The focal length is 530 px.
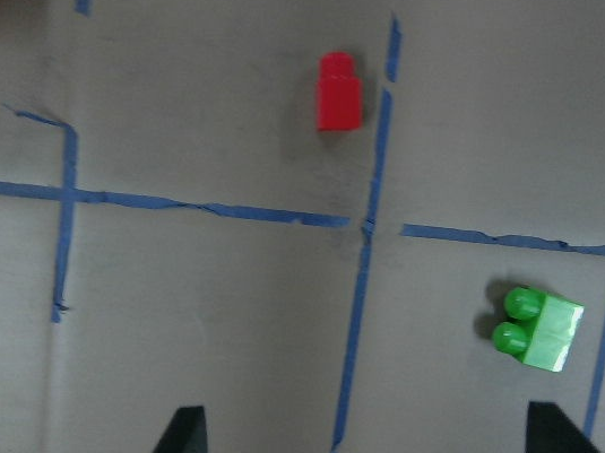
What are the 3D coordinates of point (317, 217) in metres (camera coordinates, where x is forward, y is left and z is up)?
(0.434, -0.012, 0.007)

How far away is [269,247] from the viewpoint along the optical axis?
43.3 cm

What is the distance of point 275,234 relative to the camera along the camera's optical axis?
0.432 meters

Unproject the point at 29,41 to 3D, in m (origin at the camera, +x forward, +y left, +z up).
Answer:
(0.394, 0.200, 0.136)

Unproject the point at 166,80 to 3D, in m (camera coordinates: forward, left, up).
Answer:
(0.407, 0.104, 0.112)

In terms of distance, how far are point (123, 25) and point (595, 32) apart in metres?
0.385

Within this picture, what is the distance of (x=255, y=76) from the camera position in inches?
16.27

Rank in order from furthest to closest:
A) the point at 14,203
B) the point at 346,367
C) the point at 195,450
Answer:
the point at 346,367, the point at 14,203, the point at 195,450

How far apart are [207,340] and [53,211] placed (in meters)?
0.157

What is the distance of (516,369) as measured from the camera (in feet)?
1.544

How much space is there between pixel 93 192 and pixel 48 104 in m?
0.072

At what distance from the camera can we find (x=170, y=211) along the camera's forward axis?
1.382ft

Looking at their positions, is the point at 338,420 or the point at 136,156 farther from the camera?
the point at 338,420

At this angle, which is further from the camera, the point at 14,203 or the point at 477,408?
the point at 477,408

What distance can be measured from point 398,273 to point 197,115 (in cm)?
21.0

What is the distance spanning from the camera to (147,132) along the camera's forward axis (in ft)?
1.349

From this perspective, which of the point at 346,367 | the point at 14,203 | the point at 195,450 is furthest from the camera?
the point at 346,367

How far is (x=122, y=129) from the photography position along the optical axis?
409mm

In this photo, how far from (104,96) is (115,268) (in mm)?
133

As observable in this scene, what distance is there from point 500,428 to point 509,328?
10.7 cm

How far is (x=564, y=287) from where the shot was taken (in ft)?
1.525

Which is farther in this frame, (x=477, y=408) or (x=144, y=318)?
(x=477, y=408)

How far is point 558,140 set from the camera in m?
0.446
